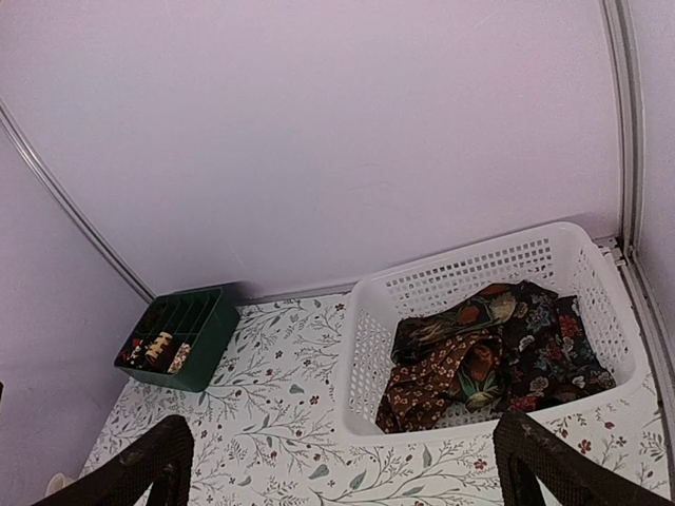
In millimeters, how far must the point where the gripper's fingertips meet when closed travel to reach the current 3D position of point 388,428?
360

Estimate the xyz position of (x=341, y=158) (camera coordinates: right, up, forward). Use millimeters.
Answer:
(3, 142, 544)

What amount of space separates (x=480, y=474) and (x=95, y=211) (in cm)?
98.8

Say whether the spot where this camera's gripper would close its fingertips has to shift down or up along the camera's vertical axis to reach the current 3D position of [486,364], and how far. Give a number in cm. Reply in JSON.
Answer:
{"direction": "down", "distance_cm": 8.6}

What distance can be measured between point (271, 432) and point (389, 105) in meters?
0.526

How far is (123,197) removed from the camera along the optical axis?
72.7cm

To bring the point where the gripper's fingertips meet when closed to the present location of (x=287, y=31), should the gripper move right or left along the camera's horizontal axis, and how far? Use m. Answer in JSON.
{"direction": "left", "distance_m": 0.071}

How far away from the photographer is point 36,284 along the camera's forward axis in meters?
0.685

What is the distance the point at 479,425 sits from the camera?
0.982 feet

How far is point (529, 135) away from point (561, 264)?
0.187 meters

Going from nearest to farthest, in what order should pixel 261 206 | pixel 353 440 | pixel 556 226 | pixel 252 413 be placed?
pixel 353 440 → pixel 556 226 → pixel 252 413 → pixel 261 206

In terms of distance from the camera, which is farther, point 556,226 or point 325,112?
point 325,112

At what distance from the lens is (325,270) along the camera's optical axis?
2.382ft

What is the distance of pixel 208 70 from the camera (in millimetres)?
482

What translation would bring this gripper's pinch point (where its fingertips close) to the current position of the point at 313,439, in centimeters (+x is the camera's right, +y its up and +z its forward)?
(-3.9, -22.6, 38.9)

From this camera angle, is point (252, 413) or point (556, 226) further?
point (252, 413)

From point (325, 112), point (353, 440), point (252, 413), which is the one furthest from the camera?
point (252, 413)

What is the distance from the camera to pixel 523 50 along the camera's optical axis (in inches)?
14.32

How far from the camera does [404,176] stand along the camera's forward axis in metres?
0.539

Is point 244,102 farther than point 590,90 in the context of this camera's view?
Yes

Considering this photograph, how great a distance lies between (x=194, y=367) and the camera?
2.109ft

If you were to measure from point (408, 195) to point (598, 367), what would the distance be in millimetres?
375

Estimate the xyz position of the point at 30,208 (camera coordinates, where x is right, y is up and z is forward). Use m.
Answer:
(-0.801, 0.110, 0.689)

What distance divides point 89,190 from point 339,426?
2.638 feet

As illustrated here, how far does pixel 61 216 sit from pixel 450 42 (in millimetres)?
989

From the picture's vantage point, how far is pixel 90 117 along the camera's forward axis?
58.6 centimetres

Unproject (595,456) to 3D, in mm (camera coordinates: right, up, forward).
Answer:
(286, -231, 285)
